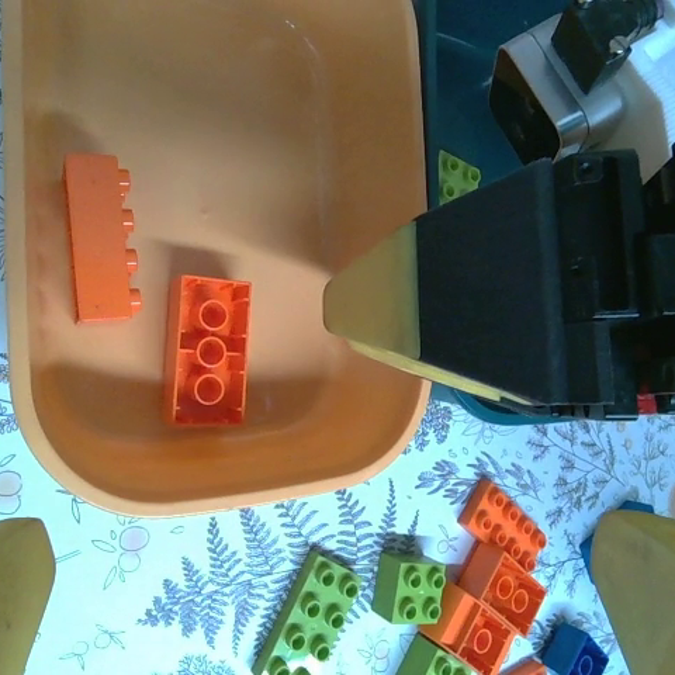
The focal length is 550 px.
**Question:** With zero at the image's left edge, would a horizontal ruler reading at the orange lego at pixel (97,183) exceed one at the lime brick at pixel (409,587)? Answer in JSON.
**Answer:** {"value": "no"}

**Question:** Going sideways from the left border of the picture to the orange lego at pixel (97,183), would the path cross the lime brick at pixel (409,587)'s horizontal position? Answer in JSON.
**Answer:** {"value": "no"}

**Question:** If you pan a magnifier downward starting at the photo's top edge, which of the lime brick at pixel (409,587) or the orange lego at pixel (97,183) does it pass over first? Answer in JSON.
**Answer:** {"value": "the orange lego"}

